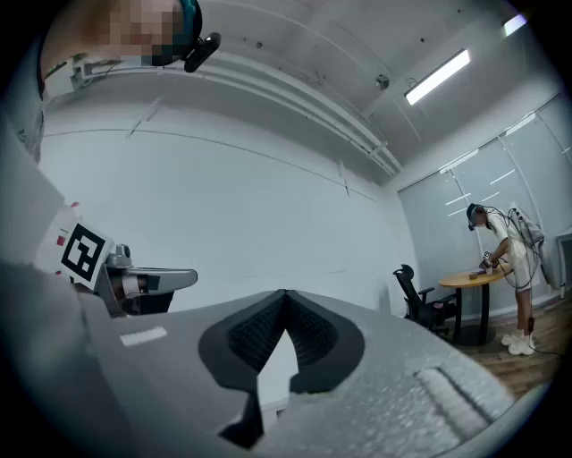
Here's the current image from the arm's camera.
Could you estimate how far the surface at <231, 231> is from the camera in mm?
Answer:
Around 857 mm
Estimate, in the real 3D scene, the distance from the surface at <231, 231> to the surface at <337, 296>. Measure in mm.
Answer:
Around 1034 mm
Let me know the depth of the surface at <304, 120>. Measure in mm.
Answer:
Around 1811 mm
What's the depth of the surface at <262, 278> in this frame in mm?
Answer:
Around 858 mm
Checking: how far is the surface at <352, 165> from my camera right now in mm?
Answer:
Around 2018 mm
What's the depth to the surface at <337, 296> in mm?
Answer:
Around 1084 mm
